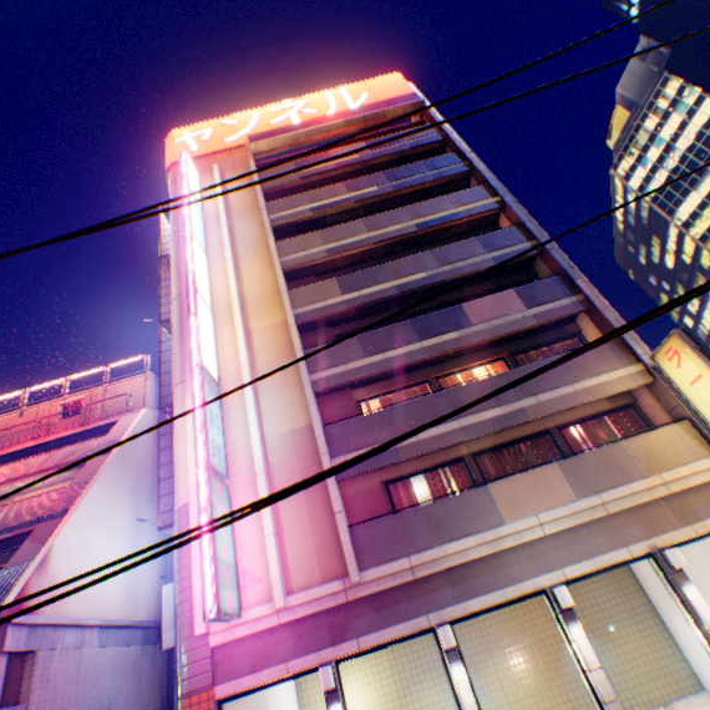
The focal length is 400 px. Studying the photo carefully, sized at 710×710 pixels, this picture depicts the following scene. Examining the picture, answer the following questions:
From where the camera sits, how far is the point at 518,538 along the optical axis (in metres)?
10.1

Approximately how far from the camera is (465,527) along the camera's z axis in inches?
405

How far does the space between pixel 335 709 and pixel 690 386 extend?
12.1m

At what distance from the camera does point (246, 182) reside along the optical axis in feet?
69.9

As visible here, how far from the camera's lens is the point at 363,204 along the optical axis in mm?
19681

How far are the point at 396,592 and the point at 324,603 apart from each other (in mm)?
1822

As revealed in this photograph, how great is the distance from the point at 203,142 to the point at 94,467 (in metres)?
19.0

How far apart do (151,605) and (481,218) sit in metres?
21.4

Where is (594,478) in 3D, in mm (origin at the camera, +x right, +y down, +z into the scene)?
(6447, 3327, 10620)

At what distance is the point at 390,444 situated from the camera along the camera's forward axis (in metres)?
2.79

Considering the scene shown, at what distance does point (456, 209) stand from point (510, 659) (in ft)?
59.2

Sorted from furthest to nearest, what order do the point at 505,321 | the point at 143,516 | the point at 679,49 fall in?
1. the point at 679,49
2. the point at 143,516
3. the point at 505,321

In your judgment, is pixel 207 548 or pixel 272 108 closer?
pixel 207 548

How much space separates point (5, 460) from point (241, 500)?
17095mm

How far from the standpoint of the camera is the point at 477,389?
12.6 m

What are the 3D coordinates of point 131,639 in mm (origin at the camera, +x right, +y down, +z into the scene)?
(-7844, 9985, 13721)

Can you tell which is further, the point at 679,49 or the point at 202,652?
the point at 679,49

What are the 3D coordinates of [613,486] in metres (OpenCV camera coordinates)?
(6.85, 3.48, 10.46)

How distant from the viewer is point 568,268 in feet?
48.6

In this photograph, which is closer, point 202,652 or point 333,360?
point 202,652

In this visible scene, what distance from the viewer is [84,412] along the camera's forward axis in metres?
21.7

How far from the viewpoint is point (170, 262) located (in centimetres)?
2101

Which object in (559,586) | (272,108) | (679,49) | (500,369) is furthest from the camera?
(679,49)
